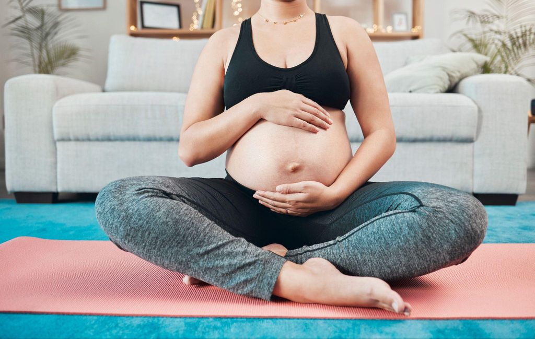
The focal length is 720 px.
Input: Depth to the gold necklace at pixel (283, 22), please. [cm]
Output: Around 179.5 cm
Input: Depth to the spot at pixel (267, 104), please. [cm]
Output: Around 165.2 cm
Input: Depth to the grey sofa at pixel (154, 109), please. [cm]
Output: Around 257.1 cm
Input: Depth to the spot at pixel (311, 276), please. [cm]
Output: Around 151.9 cm
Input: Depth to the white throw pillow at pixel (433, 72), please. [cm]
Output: Around 272.3 cm
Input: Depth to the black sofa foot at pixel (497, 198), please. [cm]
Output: Around 260.8 cm
